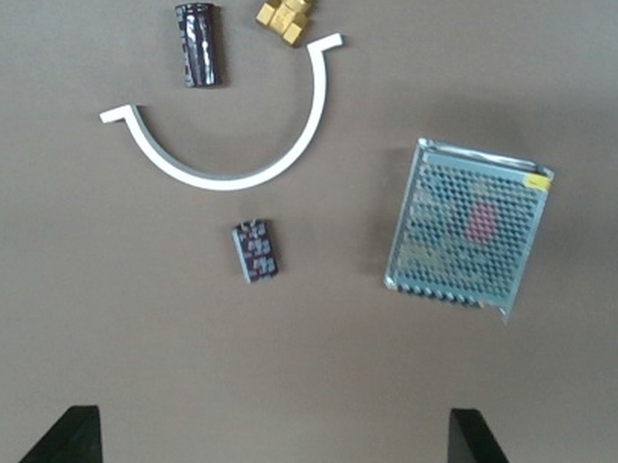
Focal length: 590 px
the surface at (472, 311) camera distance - 20.5 inches
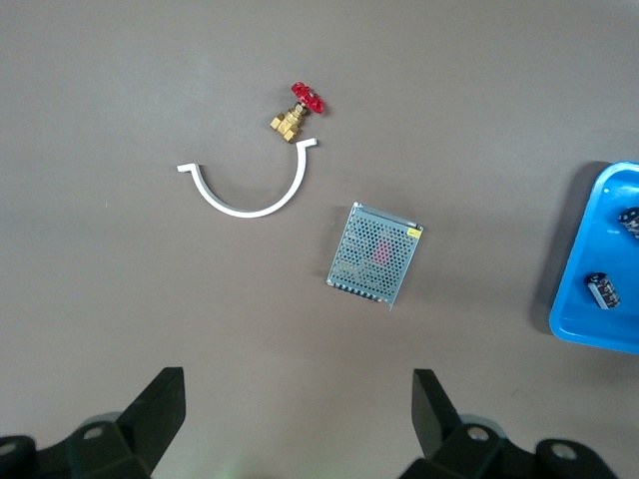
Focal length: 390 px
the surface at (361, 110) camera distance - 21.1 inches
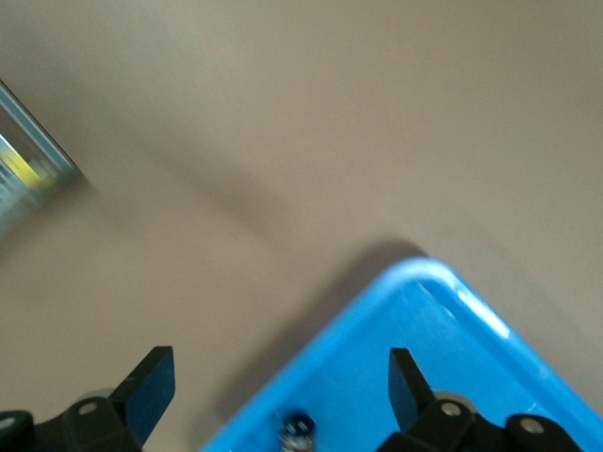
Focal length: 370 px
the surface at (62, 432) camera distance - 3.8 inches
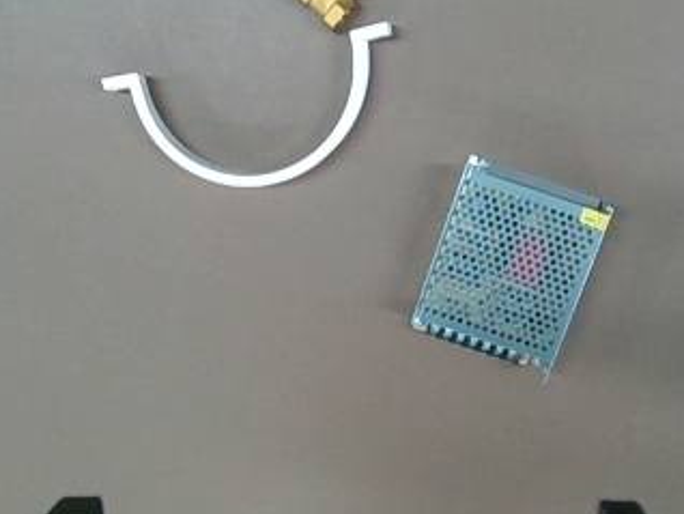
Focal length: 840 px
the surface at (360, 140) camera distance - 22.9 inches
